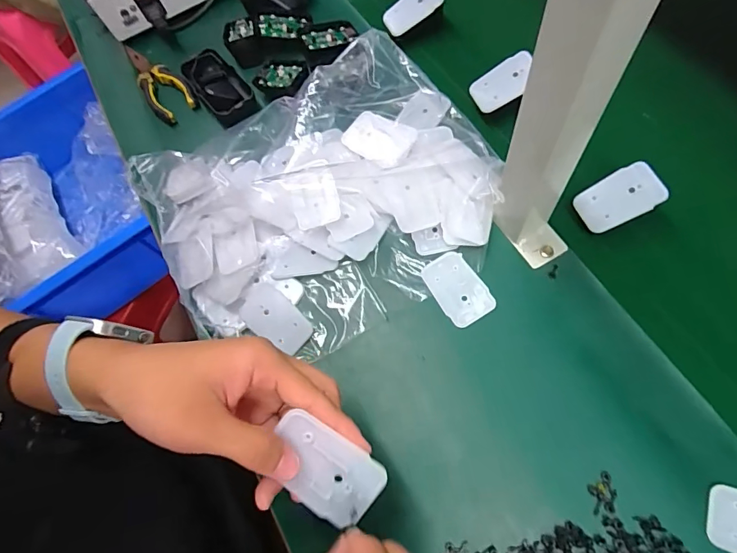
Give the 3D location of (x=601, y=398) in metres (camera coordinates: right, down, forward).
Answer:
(0.186, 0.098, 0.352)

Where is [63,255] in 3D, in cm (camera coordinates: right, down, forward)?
(-48.8, -3.3, 70.3)

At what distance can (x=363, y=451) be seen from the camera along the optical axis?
0.826ft

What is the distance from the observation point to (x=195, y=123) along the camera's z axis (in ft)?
1.768

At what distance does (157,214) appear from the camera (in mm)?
471

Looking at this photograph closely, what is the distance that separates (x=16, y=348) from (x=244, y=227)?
0.679 feet

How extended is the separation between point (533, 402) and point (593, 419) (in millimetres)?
46

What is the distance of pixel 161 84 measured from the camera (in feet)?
1.835

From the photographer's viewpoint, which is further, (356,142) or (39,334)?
(356,142)

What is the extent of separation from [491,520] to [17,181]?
2.960 feet

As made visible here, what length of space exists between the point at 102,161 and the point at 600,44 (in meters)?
0.878

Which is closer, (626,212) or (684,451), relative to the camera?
(684,451)

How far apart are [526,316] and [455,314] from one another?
6.2 cm

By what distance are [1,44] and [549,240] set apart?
1.571 m

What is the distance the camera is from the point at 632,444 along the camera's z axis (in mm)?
340

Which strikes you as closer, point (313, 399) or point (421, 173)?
point (313, 399)

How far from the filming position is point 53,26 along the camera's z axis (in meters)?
1.151

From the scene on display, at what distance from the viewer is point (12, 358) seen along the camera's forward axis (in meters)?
0.289

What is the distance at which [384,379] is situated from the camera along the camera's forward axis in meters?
0.388

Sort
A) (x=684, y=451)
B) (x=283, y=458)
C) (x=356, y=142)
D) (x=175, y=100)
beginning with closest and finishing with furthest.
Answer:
(x=283, y=458)
(x=684, y=451)
(x=356, y=142)
(x=175, y=100)

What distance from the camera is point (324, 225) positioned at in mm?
423

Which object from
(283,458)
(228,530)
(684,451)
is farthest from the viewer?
(228,530)

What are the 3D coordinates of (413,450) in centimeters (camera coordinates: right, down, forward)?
(3.7, 14.3, 36.3)
